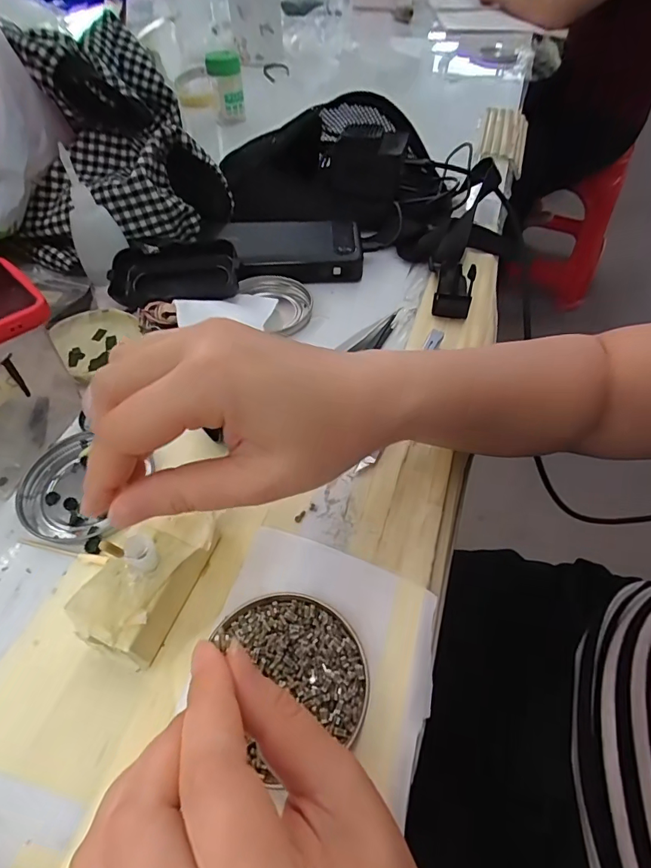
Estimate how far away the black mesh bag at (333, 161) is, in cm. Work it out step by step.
Edge pixels: (220, 166), (434, 166)
Physical span: about 22.5 cm
Span in the image = 434 - 220 = 214 px
Focal length: about 450 px
Distance = focal length * physical span / span in the image = 450 * 22.5 / 214 = 47.3 cm
